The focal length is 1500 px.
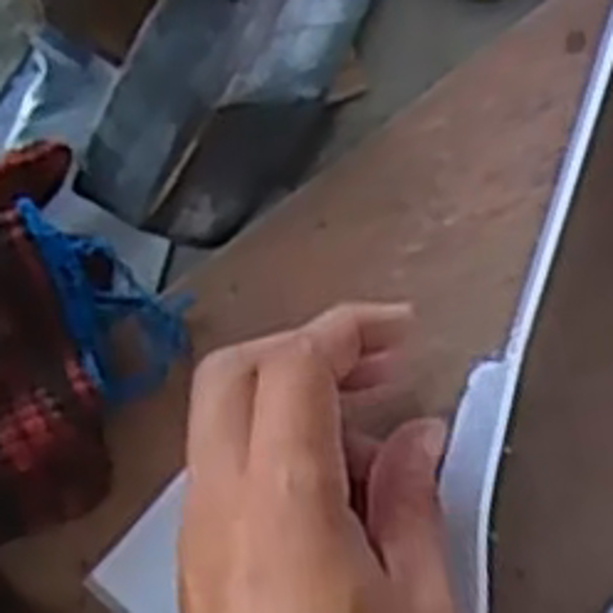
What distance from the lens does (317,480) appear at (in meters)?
0.381

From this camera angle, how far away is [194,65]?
0.450 m

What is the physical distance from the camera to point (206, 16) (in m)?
0.455

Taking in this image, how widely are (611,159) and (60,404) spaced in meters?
0.178

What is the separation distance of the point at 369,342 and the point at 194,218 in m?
0.077

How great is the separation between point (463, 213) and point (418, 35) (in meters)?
0.066

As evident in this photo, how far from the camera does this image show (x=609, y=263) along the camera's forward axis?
455 mm

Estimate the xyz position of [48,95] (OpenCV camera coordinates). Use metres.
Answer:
(-0.078, -0.064, 0.455)

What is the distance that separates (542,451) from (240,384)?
0.345ft

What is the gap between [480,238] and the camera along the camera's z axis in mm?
456

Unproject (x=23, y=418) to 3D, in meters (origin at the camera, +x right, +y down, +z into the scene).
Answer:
(-0.082, 0.032, 0.431)

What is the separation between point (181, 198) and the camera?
45.6cm

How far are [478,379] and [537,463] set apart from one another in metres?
0.033

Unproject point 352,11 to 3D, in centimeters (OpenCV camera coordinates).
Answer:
(1.4, -8.9, 45.7)

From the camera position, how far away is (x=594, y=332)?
0.455m

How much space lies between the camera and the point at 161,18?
448 mm

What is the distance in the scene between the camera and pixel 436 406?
45.2cm

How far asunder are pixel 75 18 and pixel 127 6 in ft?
0.055
